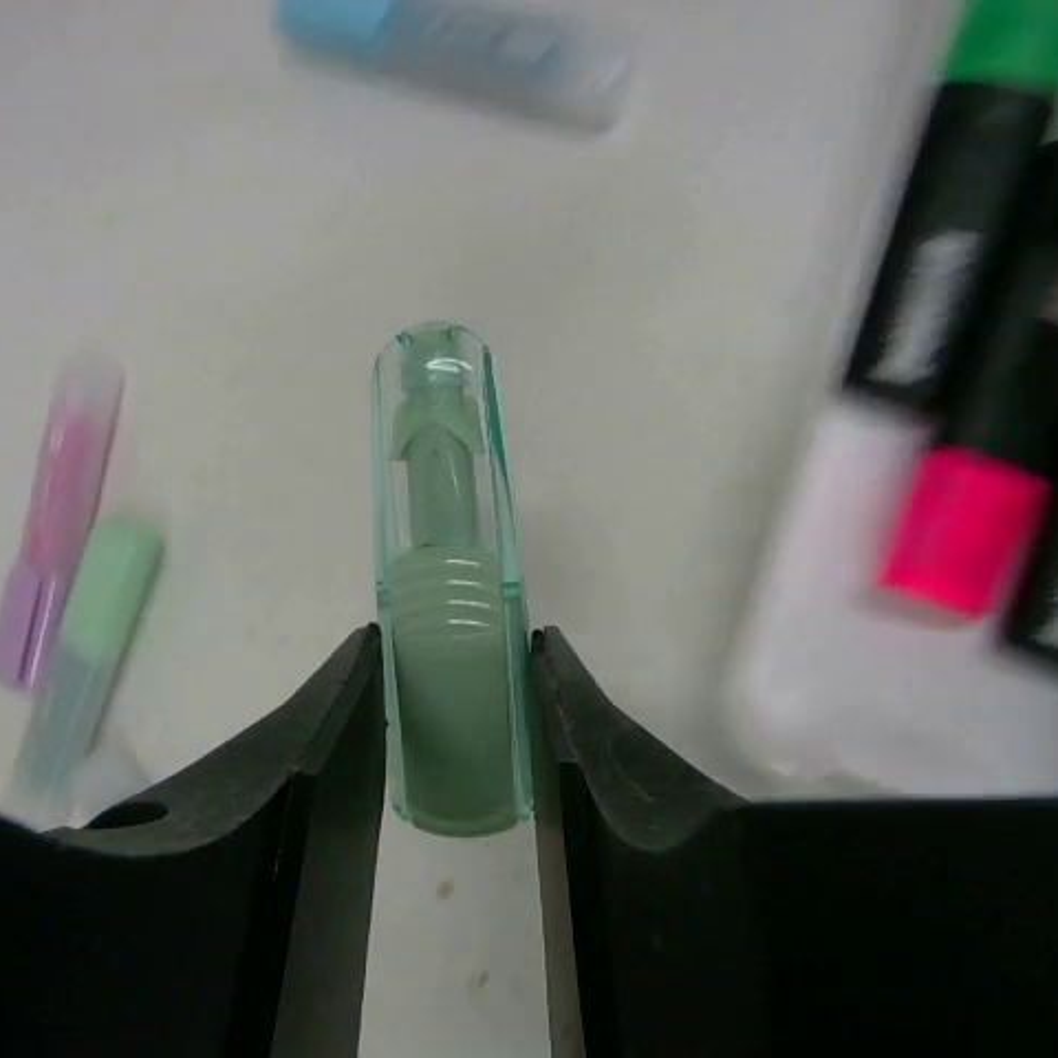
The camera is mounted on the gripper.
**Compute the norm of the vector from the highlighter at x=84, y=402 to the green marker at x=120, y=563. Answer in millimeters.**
63mm

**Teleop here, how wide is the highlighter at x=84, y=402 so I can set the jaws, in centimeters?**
2.2cm

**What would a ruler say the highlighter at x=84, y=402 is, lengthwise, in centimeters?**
11.9cm

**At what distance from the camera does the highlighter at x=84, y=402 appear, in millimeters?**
303mm

